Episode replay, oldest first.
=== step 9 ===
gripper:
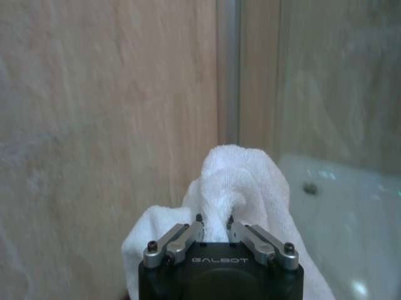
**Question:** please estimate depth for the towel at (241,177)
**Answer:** 199 millimeters

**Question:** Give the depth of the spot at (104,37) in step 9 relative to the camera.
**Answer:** 251 millimeters

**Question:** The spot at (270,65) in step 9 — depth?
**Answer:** 447 millimeters

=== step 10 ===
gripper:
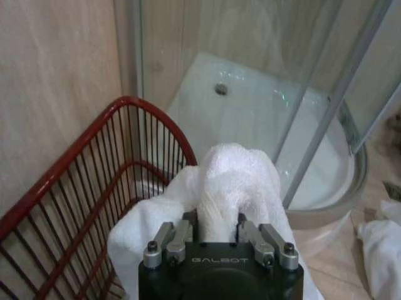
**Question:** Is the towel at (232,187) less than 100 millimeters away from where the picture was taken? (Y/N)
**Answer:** N

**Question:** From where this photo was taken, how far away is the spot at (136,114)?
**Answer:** 468 millimeters

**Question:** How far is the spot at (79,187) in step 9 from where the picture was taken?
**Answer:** 249 millimeters

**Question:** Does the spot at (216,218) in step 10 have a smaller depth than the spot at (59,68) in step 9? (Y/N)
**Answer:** Y

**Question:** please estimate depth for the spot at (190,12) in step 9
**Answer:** 388 millimeters

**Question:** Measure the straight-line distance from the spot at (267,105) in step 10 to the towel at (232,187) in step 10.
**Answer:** 316 millimeters

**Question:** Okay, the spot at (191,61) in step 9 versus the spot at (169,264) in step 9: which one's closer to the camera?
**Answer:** the spot at (169,264) in step 9

